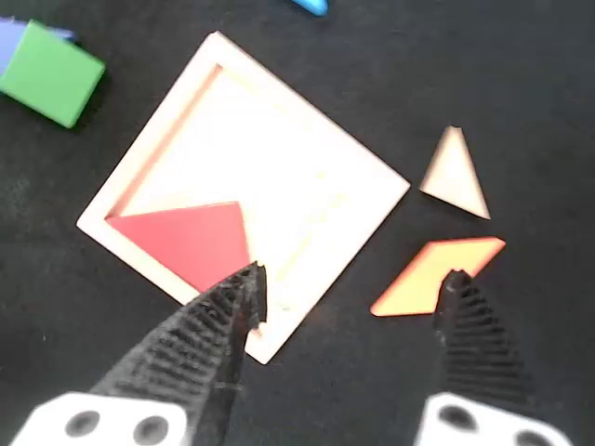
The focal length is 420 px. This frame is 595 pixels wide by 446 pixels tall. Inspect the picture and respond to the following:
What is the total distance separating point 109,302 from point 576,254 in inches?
10.10

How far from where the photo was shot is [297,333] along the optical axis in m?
0.234

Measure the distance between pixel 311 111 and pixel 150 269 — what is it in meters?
0.118

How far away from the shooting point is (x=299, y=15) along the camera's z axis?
21.3cm

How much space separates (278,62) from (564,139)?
0.512ft

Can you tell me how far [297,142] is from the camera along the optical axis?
21.9cm

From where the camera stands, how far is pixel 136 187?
0.222 m

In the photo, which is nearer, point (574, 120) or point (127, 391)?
point (127, 391)

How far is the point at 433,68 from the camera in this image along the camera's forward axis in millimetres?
218

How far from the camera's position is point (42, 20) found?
0.211 meters

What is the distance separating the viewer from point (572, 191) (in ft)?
0.747

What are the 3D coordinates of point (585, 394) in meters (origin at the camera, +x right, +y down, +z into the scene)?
(0.170, 0.103, 0.243)

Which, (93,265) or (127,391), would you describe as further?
(93,265)

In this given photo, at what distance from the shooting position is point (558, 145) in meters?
0.224

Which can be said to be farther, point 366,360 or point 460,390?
point 366,360

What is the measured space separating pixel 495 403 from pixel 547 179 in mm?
185

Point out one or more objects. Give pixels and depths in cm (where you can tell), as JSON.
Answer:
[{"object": "red triangle", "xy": [186, 241], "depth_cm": 22.1}, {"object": "orange parallelogram", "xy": [437, 277]}, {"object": "tan triangle", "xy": [455, 174], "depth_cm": 22.2}]

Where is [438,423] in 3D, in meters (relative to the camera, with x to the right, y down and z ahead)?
(0.025, 0.036, 0.073)
